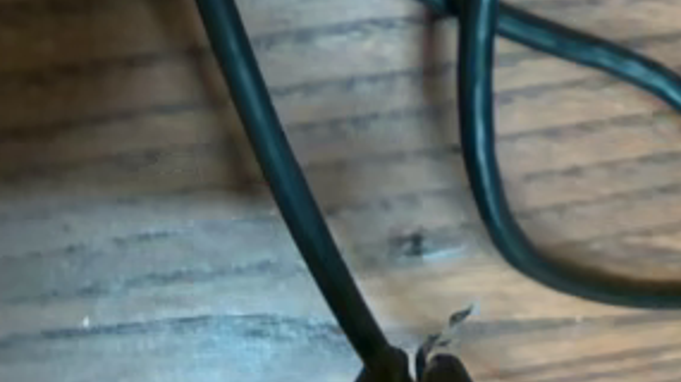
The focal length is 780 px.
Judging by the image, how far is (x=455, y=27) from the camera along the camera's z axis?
107 mm

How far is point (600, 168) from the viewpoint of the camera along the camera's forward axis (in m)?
0.122

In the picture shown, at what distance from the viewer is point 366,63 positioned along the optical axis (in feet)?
0.349

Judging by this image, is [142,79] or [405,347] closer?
[142,79]

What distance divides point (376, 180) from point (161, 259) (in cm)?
3.2

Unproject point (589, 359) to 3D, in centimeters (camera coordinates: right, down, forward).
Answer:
(4.5, 3.0, 13.8)

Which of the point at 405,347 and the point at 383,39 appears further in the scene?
the point at 405,347

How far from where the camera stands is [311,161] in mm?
110

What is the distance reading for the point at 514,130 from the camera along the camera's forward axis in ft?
0.380

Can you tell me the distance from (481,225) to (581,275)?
21 mm

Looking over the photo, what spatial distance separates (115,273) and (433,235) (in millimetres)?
46

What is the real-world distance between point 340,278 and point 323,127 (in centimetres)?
2.1

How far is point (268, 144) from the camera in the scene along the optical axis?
98mm

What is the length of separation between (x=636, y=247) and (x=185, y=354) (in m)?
0.076

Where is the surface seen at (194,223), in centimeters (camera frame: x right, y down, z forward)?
(-2.0, 0.4, 11.1)

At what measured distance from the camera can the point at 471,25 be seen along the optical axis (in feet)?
0.318

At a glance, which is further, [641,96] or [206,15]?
[641,96]

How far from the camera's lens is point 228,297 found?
11.7 cm

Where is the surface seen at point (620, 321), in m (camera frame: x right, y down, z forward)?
(0.050, 0.023, 0.137)

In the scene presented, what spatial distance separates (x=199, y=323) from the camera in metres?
0.117

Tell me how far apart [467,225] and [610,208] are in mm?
26
